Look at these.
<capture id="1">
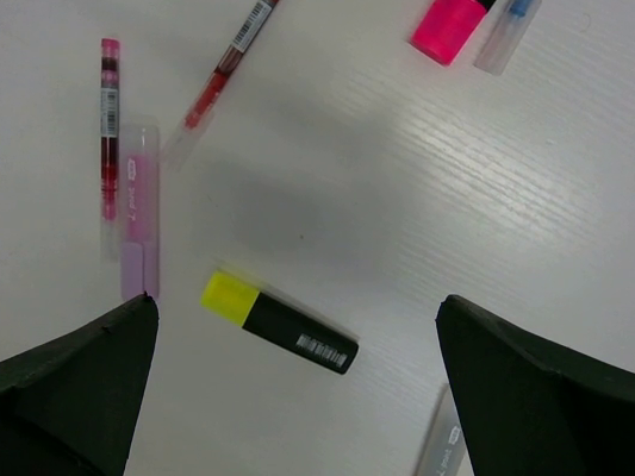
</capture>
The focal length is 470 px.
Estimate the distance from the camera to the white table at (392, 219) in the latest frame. 11.3 in.
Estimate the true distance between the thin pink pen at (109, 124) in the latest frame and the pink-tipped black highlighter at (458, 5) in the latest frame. I'd say 8.4 in.
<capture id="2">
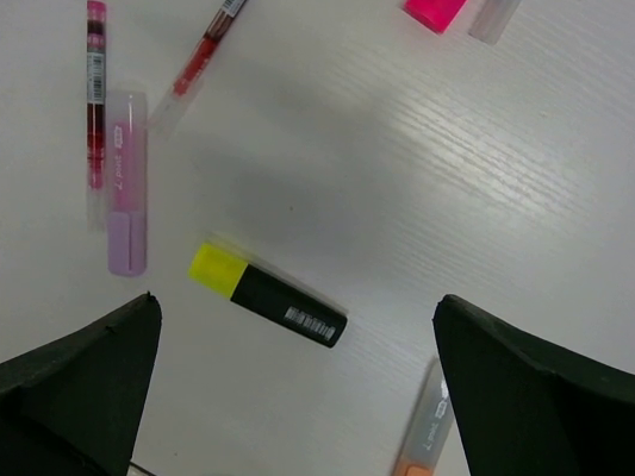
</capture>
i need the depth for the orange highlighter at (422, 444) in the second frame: 12.4 in or so.
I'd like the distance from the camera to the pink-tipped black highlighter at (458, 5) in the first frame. I'd estimate 9.6 in.
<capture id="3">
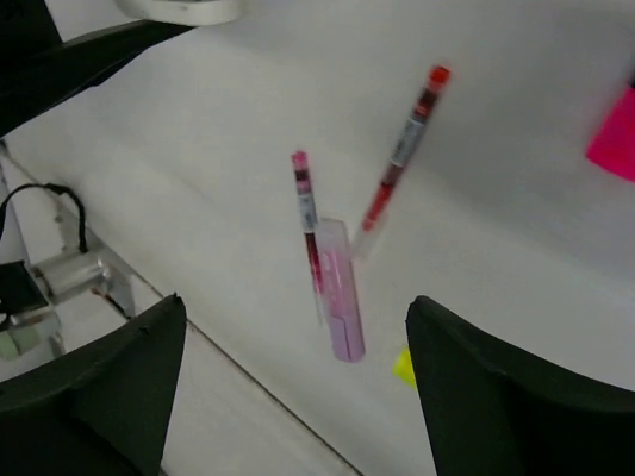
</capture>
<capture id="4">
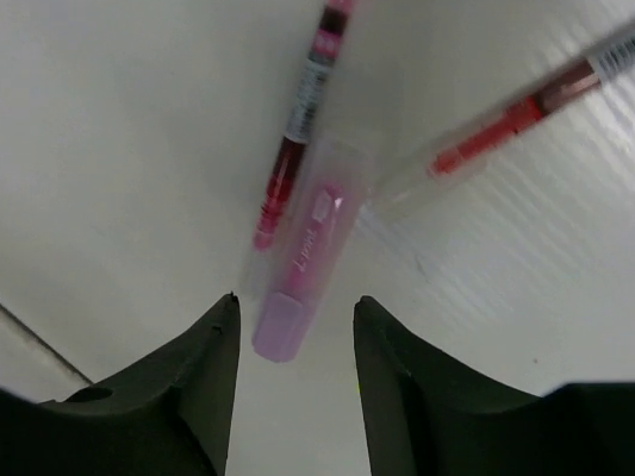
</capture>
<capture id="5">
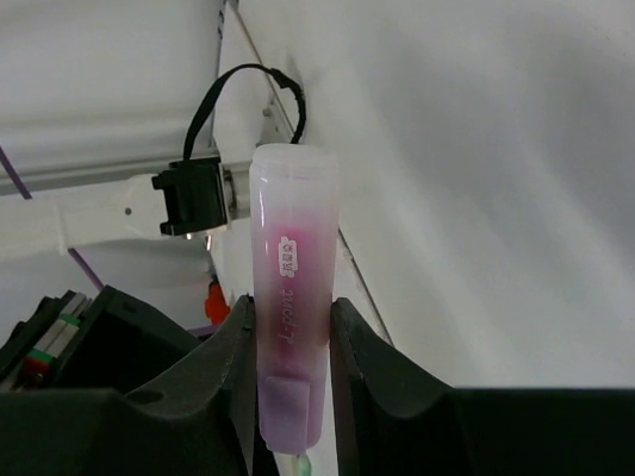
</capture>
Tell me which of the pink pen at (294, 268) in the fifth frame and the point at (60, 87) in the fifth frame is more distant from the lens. Farther: the point at (60, 87) in the fifth frame
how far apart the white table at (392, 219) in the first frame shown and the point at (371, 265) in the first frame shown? Around 1.3 in, point to point.
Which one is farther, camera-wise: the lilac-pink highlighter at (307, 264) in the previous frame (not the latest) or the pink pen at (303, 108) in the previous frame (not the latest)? The lilac-pink highlighter lies farther out.
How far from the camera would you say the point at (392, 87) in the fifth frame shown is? About 13.9 in from the camera.
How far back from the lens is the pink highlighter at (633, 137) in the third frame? I'd estimate 7.5 in.
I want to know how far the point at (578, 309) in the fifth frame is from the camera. I'd say 9.6 in.
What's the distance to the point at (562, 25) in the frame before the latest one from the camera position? Roughly 5.6 in from the viewpoint.
